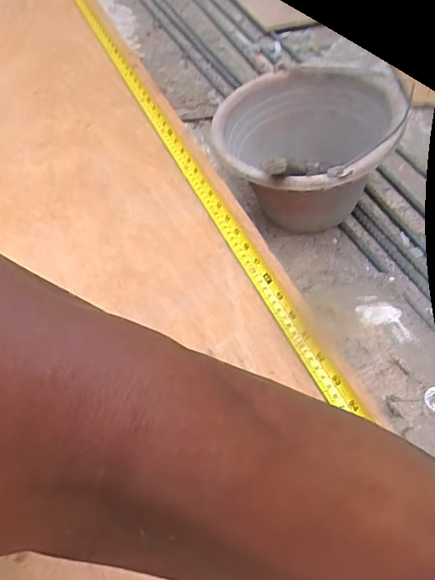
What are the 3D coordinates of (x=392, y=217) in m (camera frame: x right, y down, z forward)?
(0.281, -0.117, 0.748)

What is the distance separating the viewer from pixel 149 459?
103mm

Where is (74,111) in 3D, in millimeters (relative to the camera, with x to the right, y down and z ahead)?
(-236, -294, 768)

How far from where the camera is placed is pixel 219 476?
0.107 m

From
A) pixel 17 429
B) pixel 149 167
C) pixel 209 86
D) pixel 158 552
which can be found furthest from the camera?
pixel 209 86

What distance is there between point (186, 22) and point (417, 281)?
43.32 inches

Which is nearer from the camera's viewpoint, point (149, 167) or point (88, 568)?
point (88, 568)

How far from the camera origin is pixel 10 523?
0.103m

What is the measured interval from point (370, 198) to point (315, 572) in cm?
72.1

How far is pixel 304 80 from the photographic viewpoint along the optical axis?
2.284 ft

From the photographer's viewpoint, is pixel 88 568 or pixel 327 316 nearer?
pixel 88 568

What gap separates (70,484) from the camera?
0.102 m

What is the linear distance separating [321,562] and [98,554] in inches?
2.41

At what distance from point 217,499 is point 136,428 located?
0.025 meters

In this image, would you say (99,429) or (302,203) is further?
(302,203)

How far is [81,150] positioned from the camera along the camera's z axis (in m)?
0.688

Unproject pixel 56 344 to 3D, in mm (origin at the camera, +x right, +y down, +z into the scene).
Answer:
(-34, 12, 100)

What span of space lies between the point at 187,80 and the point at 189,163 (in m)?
0.551

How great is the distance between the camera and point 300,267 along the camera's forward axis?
691mm

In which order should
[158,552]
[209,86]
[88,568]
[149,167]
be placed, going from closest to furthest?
[158,552] → [88,568] → [149,167] → [209,86]

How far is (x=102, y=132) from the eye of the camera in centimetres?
70.1

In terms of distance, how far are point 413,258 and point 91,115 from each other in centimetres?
55.4

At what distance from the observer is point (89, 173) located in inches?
25.92
